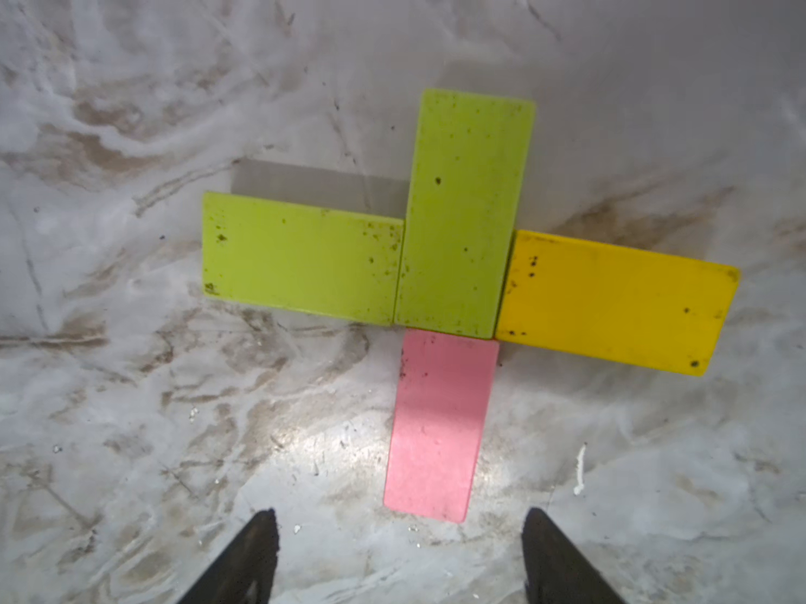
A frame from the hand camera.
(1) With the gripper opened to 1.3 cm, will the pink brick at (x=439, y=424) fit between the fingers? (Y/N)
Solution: N.
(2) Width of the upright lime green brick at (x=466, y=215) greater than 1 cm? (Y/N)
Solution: Y.
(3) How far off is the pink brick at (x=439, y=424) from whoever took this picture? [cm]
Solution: Roughly 11.5 cm from the viewpoint.
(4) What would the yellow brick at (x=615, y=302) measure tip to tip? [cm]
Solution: It's about 6.1 cm long.
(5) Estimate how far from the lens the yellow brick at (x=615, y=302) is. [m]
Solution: Estimated at 0.102 m.
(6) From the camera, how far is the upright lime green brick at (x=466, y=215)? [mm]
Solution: 100 mm.
